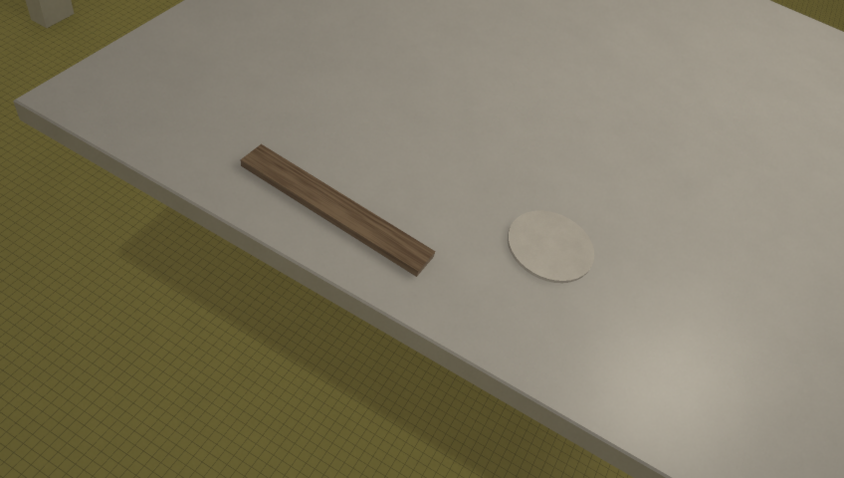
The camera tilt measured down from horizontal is 49°.
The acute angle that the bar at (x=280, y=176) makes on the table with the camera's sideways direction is 32°.
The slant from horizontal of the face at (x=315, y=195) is 0°.
